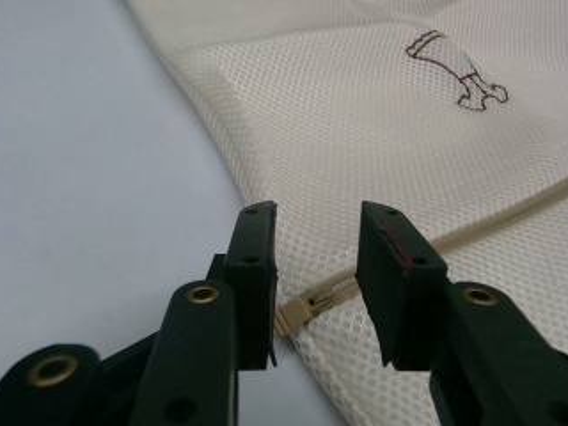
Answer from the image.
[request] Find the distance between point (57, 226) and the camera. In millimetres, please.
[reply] ~169 mm
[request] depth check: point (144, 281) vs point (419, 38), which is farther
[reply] point (419, 38)
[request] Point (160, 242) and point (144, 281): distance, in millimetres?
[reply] ~20 mm
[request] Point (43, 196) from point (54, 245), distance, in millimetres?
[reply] ~30 mm
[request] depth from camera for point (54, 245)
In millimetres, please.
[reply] ~163 mm
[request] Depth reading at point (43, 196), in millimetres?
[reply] ~178 mm
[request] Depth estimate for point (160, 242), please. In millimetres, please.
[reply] ~171 mm
